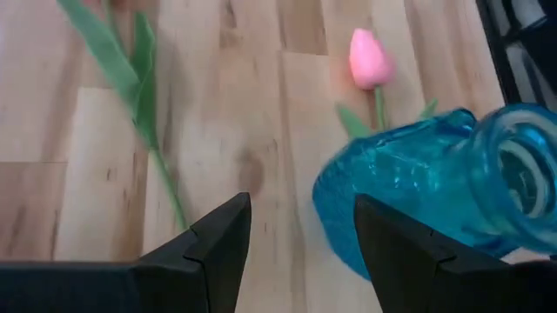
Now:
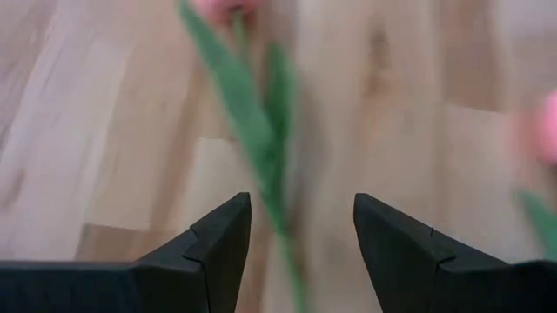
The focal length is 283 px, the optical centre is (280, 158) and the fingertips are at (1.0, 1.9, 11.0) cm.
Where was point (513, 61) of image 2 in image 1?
[333, 18]
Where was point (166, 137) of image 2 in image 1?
[50, 89]
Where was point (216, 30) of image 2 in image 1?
[86, 3]
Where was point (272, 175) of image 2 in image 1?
[139, 103]
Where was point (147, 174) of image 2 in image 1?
[35, 119]
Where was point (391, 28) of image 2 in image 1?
out of view
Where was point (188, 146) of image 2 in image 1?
[70, 95]
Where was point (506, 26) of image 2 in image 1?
out of view
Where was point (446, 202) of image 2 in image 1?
[288, 122]
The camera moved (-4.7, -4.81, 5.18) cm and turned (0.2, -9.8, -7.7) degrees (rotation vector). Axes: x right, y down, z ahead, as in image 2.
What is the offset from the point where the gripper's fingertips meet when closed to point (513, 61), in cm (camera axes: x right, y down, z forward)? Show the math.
Match in image 1: (333, 18)
Lens distortion: small
Without the rotation = (333, 18) rotated by (-0.2, 9.8, 7.7) degrees = (405, 24)
Parallax in x = 405 - 513 = -108 px
Pixels from centre = 405 - 280 = 125 px
Depth = (focal length × move right - pixels from centre × move ahead) / parallax = (283 × (-4.7) - 125 × 5.18) / (-108) = (-1330.1 - 647.5) / (-108) = -1977.6 / (-108) = 18.3 cm
Right of the camera ≈ 15.3 cm
Down from the camera ≈ -6.4 cm
From the fingertips = (right, down, depth) - fingertips = (15.3, -6.4, 18.3) - (1.0, 1.9, 11.0) = (14.3, -8.3, 7.3) cm
Between the fingers? no
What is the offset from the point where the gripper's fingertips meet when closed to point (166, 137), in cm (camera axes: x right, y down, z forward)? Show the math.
Match in image 1: (50, 89)
Lens distortion: small
Without the rotation = (50, 89) rotated by (-0.2, 9.8, 7.7) degrees = (131, 74)
Parallax in y = 74 - 137 = -63 px
Pixels from centre = 74 - 158 = -84 px
Depth = (focal length × move down - pixels from centre × move ahead) / parallax = (283 × (-4.81) - (-84) × 5.18) / (-63) = (-1361.23 - (-435.12)) / (-63) = -926.11 / (-63) = 14.7 cm
Right of the camera = (x - centre x) × depth / focal length = (166 - 280) × 14.7 / 283 = -5.9 cm
Down from the camera = (y - centre y) × depth / focal length = (137 - 158) × 14.7 / 283 = -1.1 cm
From the fingertips = (right, down, depth) - fingertips = (-5.9, -1.1, 14.7) - (1.0, 1.9, 11.0) = (-6.9, -3.0, 3.7) cm
Between the fingers? no
